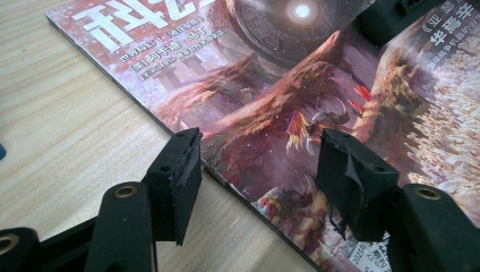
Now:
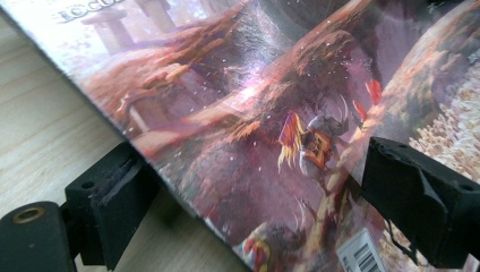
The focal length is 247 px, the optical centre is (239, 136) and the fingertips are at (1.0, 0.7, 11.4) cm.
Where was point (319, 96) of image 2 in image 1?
[345, 47]
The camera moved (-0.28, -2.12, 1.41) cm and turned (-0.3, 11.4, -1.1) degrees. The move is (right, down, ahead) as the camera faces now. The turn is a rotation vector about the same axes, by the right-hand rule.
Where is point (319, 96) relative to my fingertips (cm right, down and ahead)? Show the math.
Same point in image 1: (345, 47)
Lens distortion: small
With the camera's turn undone = (345, 47) rotated by (0.3, -11.4, 1.1) degrees = (292, 53)
Parallax in y = 53 - 96 = -43 px
Pixels from centre = 53 - 136 = -83 px
Depth = (focal length * move down - pixels from centre * move ahead) / parallax = (247 * (-2.12) - (-83) * 1.41) / (-43) = (-523.64 - (-117.03)) / (-43) = -406.61 / (-43) = 9.5 cm
Right of the camera = (x - centre x) * depth / focal length = (319 - 239) * 9.5 / 247 = 3.1 cm
Down from the camera = (y - centre y) * depth / focal length = (96 - 136) * 9.5 / 247 = -1.5 cm
Offset = (right, down, depth) - fingertips = (3.1, -1.5, 9.5) - (1.0, 0.7, 11.4) = (2.1, -2.2, -1.9) cm
If I closed now, would that point be between the fingertips? no
